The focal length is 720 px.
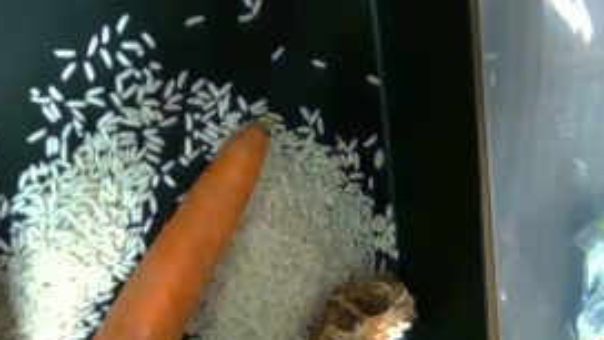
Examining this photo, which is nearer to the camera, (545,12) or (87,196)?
(87,196)

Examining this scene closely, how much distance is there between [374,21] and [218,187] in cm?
9.1

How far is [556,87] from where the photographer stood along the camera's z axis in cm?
33.5

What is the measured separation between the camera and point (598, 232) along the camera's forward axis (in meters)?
0.352

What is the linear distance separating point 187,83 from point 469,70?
9.8cm

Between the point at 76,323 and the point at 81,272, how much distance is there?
0.061ft

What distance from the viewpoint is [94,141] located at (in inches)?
9.14

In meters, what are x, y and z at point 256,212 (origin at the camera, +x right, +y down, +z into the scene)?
(-0.018, 0.016, 0.266)

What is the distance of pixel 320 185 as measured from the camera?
11.02 inches

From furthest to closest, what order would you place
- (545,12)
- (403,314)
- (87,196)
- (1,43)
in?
(545,12), (403,314), (87,196), (1,43)

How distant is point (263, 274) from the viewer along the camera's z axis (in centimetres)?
27.4

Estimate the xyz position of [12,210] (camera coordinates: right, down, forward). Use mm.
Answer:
(-94, 13, 222)

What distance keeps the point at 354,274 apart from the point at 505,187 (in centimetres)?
8.6

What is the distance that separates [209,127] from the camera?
25.2 centimetres

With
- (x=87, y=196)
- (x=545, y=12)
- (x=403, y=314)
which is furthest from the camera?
(x=545, y=12)

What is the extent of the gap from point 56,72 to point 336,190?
0.117 metres

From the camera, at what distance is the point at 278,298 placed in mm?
280

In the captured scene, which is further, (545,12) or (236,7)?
(545,12)

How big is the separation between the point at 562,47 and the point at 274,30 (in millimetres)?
143

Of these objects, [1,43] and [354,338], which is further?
[354,338]

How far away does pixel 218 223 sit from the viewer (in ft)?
0.795

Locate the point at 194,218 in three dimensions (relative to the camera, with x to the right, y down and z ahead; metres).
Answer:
(-0.037, 0.016, 0.239)

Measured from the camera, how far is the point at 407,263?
307 mm
